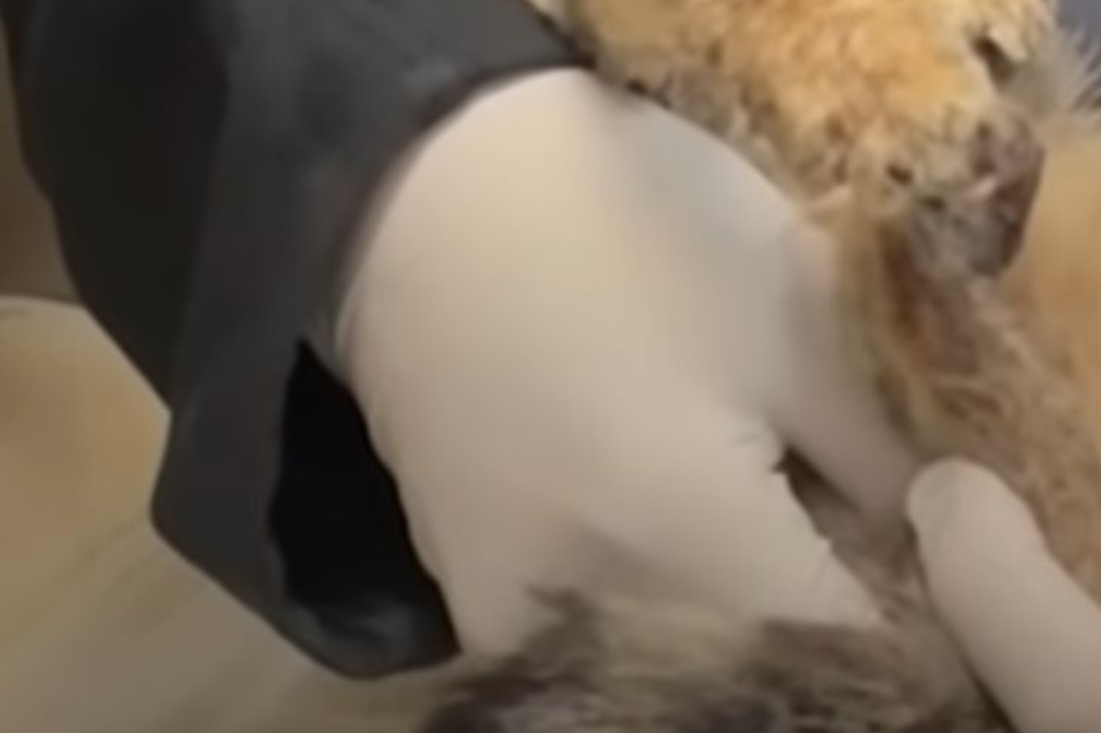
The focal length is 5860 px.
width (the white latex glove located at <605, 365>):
9 centimetres
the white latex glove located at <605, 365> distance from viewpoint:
90 centimetres
